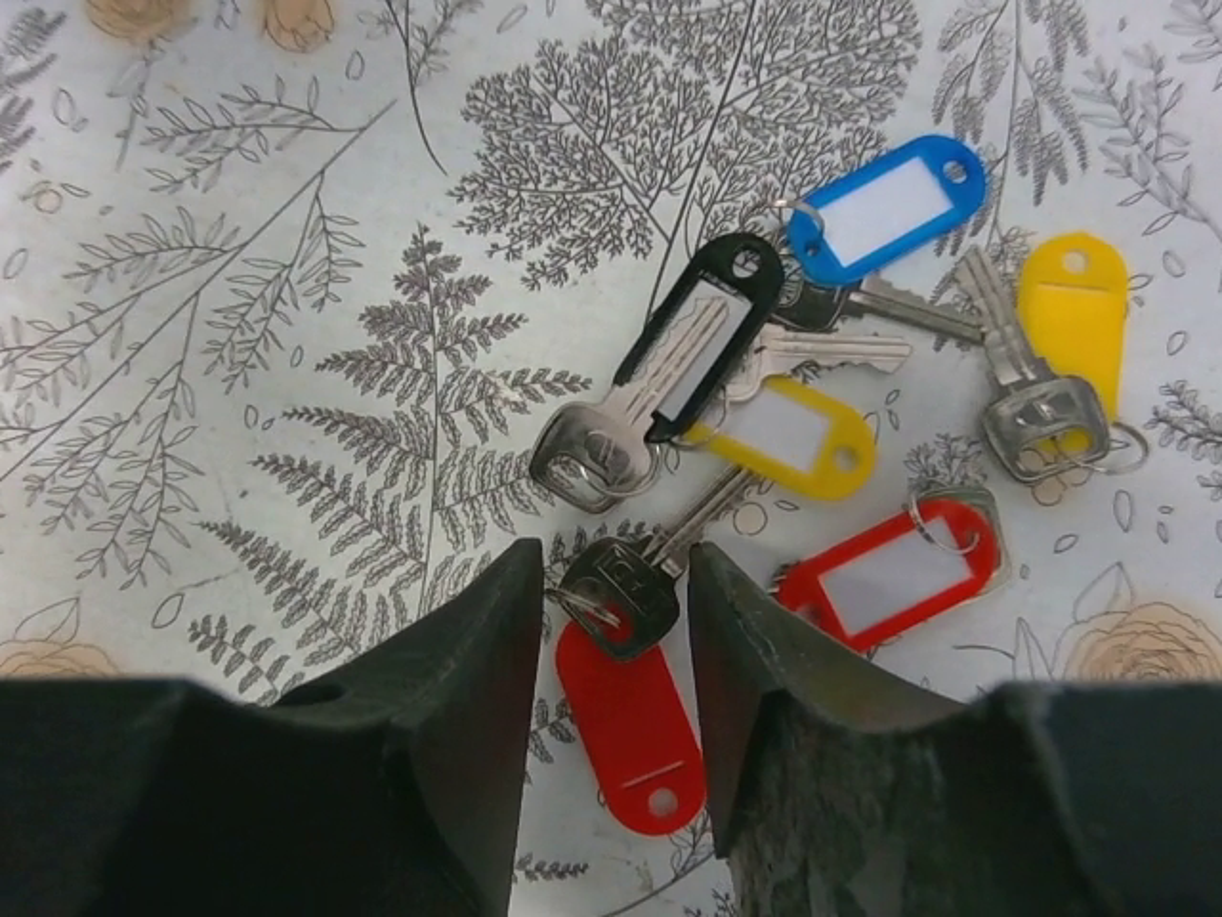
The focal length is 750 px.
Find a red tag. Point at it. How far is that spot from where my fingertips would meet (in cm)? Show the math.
Where the fingertips would meet: at (614, 560), depth ≈ 14.9 cm
Red tag: at (631, 715), depth ≈ 15.6 cm
Forward = object depth − fingertip depth = 15.6 − 14.9 = 0.7 cm
Right of the fingertips ≈ 0.3 cm
Down from the fingertips ≈ 3.3 cm
Straight-line distance = √(forward² + right² + down²) = √(0.7² + 0.3² + 3.3²) = 3.4 cm
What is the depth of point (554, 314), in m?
0.168
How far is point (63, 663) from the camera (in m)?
0.162
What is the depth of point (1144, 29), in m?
0.172
